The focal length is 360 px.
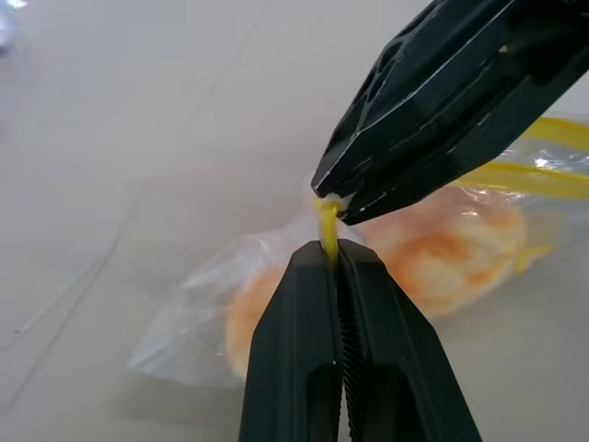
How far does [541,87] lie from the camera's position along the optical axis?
80 mm

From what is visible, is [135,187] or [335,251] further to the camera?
[135,187]

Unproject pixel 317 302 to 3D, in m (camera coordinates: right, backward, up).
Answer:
(0.004, -0.067, -0.014)

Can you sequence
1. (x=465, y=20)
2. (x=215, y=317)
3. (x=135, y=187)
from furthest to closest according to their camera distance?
(x=135, y=187) > (x=215, y=317) > (x=465, y=20)

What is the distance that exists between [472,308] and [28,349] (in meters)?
0.21

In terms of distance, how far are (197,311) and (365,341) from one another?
0.11m

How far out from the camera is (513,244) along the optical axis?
151 mm

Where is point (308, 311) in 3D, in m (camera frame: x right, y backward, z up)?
(0.003, -0.066, -0.016)

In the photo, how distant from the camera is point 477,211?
0.515 ft

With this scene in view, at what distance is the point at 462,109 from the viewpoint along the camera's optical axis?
3.08 inches

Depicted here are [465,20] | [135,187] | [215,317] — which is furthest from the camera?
[135,187]

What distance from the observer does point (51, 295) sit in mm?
194

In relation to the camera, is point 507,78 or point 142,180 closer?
point 507,78

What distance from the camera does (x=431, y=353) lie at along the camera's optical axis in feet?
0.20

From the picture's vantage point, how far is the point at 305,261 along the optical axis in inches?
3.07

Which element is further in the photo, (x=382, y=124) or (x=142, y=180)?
(x=142, y=180)

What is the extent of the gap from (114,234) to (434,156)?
18.8 cm

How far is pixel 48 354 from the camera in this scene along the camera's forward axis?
0.18 metres

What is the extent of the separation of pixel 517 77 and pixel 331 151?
4.4 cm

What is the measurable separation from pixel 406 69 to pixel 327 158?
26mm

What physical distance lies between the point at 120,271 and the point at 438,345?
179 millimetres

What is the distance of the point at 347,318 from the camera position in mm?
70

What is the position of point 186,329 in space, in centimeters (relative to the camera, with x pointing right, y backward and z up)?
(-4.5, -15.2, -4.4)
